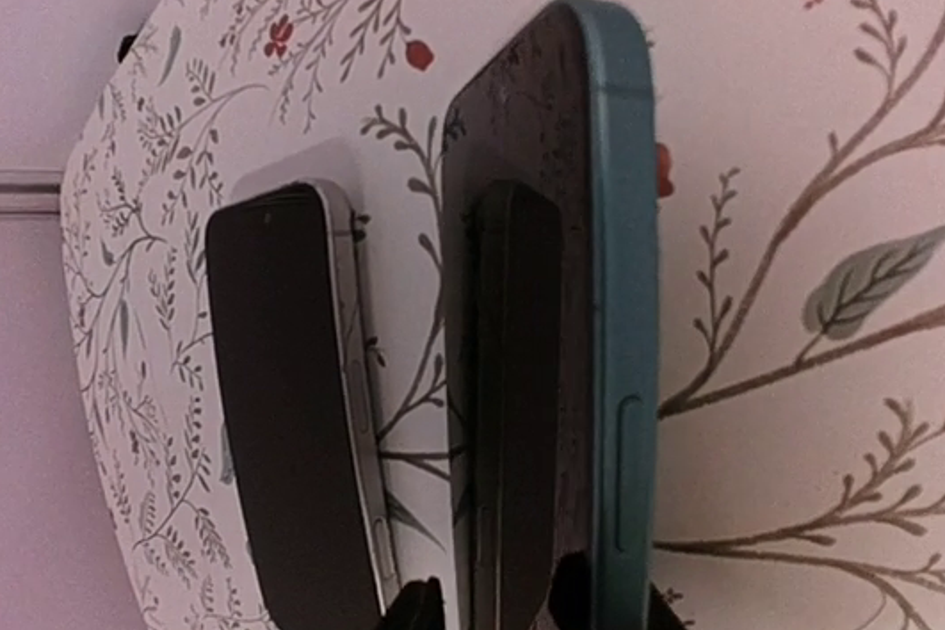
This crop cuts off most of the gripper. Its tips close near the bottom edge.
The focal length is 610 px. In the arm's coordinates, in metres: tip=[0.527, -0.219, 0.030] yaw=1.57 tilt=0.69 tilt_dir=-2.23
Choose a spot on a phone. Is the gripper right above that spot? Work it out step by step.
Phone: at (289, 339)
Spot straight below the gripper: (599, 550)
Error right in the picture: about -0.085 m
Error up in the picture: about 0.040 m
Picture right, in the arm's axes = (cos(yaw), sin(yaw)) = (cos(1.57), sin(1.57)) = (0.001, 1.000)
Picture up, in the arm's axes = (-sin(yaw), cos(yaw)) = (-1.000, 0.001)
Move = error right * picture right + error up * picture up = -0.085 * (0.001, 1.000) + 0.040 * (-1.000, 0.001) = (-0.040, -0.085) m
Target = tip + move = (0.527, -0.219) + (-0.040, -0.085) = (0.487, -0.304) m
Length of the move = sqrt((-0.040)^2 + (-0.085)^2) = 0.094 m
Lined up (within 0.02 m)? 0.094 >= 0.02, so no
